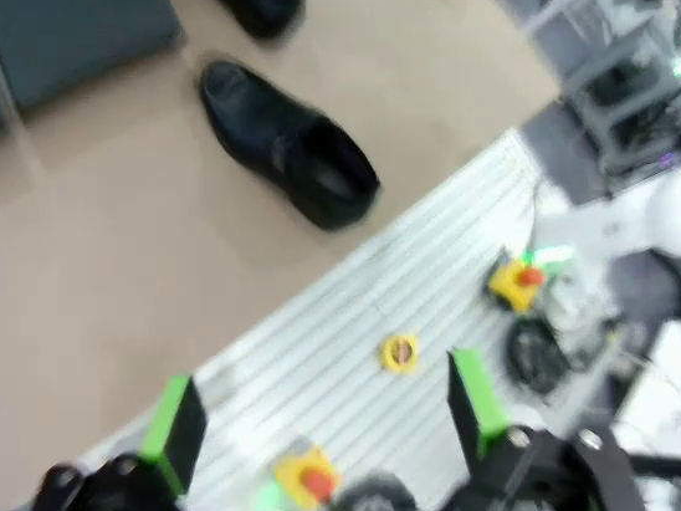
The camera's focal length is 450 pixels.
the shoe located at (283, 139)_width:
9.5cm
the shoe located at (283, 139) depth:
48.1cm
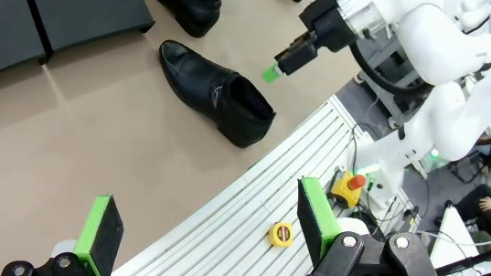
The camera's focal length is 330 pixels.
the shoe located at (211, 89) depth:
61.4cm
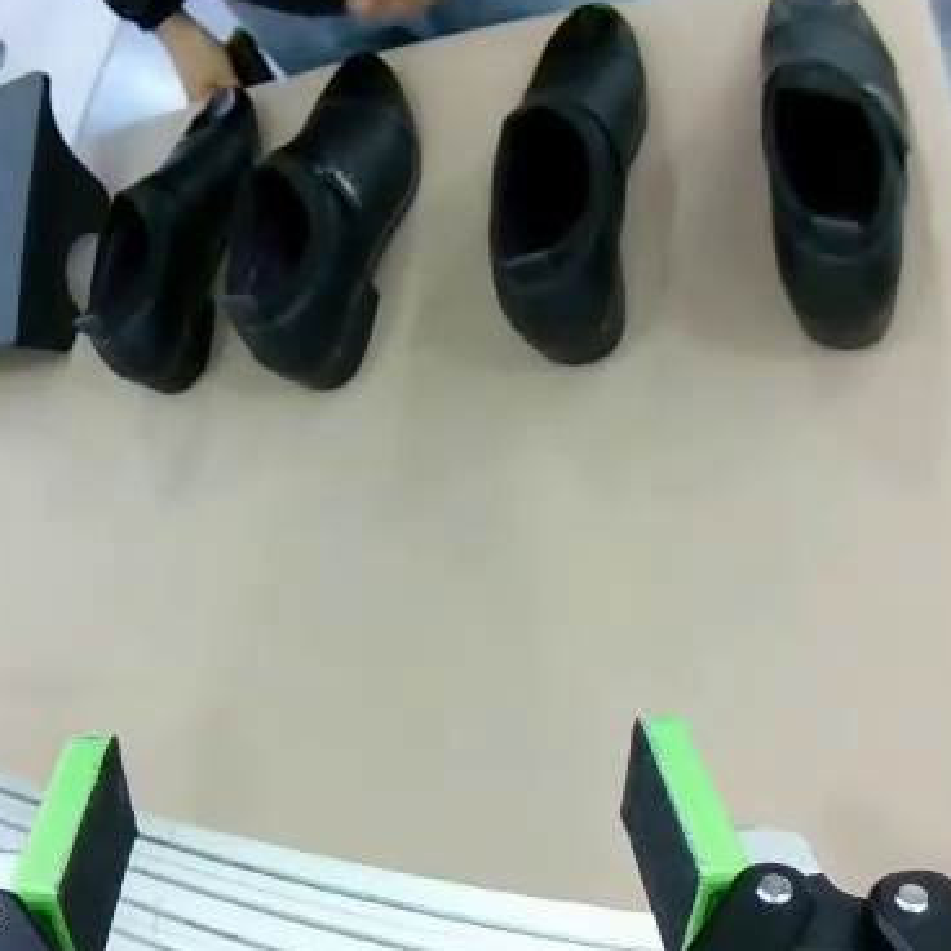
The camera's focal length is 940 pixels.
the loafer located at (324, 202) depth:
57.0cm
